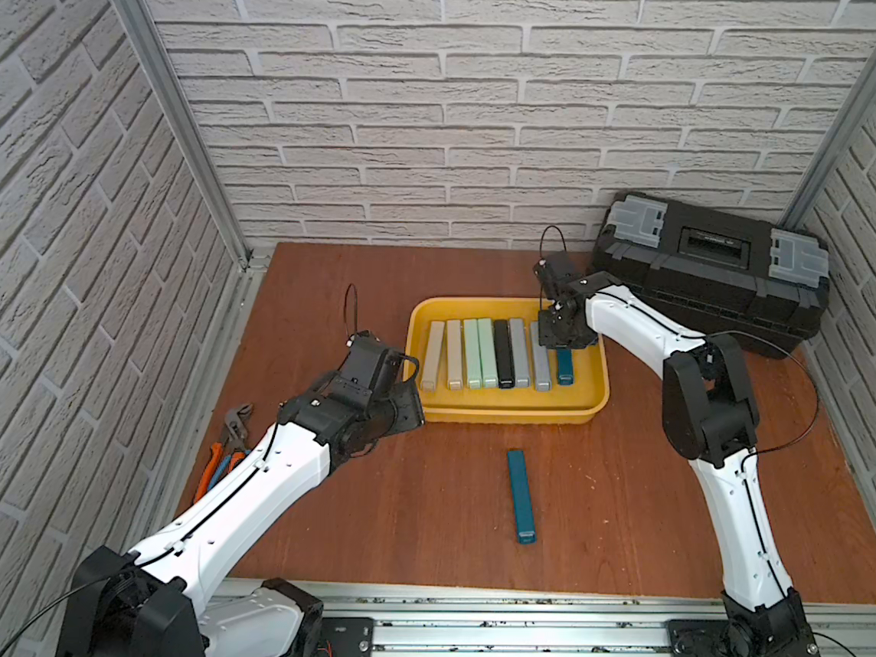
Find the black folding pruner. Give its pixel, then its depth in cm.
(501, 331), 106.2 cm
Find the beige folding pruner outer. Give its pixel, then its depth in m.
(435, 335), 1.057 m
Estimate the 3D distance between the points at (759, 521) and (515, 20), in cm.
79.0
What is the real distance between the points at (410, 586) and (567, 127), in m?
0.825
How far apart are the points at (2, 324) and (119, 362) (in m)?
0.225
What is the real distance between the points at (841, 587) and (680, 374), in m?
0.502
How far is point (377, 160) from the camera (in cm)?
109.6
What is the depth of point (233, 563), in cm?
46.8
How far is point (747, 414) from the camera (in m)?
0.635
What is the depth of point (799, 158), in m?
1.083
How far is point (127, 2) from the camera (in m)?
0.830
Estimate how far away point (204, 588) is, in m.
0.432
